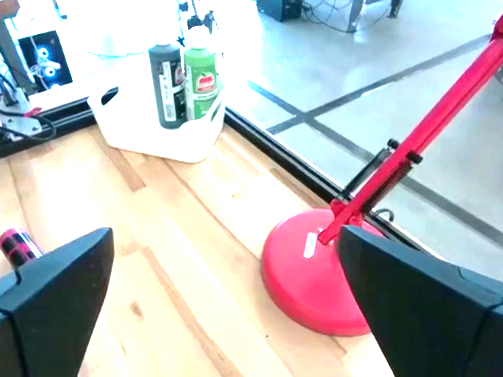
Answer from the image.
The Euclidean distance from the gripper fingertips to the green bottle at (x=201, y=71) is 428mm.
